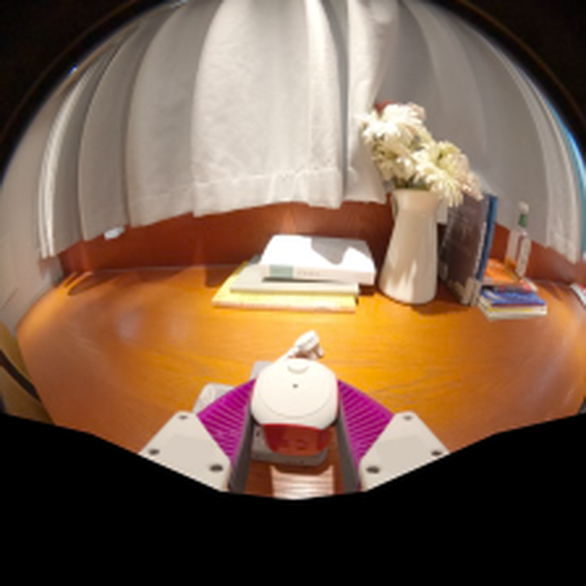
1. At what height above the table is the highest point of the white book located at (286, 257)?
0.084 meters.
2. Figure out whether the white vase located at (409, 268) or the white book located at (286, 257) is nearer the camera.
The white vase.
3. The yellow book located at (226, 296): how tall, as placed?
0.019 meters.
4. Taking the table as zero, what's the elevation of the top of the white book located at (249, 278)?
0.034 meters.
